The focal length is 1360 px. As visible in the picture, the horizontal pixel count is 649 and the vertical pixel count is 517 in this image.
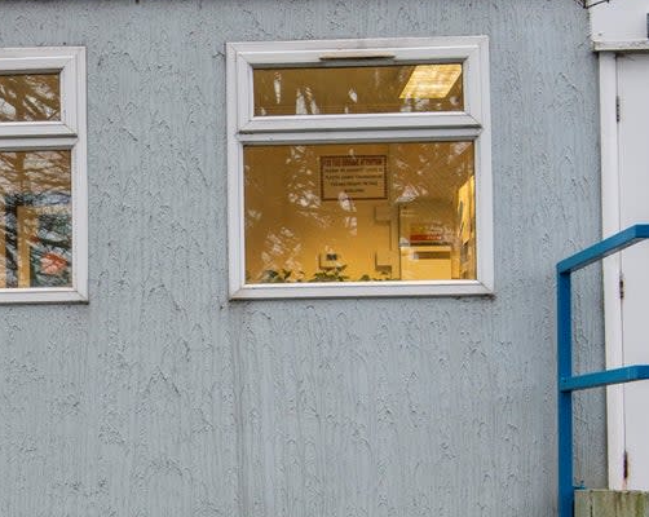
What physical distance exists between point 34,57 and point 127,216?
2.86ft

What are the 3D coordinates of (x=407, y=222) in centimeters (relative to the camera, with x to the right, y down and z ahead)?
(38, -16, 644)

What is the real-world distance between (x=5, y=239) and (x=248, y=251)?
114 cm

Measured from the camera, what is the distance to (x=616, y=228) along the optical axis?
644cm

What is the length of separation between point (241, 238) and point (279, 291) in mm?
308

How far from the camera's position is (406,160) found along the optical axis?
6.48 metres

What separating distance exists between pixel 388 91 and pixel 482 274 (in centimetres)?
96

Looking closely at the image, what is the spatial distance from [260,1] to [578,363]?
2.23 m

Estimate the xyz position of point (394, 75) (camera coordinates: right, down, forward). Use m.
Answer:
(0.32, -0.84, 6.50)

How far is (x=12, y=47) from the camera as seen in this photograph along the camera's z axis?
251 inches

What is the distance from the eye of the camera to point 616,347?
20.9ft

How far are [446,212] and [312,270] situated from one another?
26.8 inches

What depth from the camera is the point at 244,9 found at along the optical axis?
6.47 m

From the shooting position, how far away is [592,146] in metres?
6.49

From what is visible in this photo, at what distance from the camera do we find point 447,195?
6471 mm

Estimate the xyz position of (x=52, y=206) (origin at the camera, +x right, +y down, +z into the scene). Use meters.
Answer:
(-1.28, -0.25, 6.33)

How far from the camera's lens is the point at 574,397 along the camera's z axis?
6.34 metres

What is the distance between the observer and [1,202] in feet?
20.7
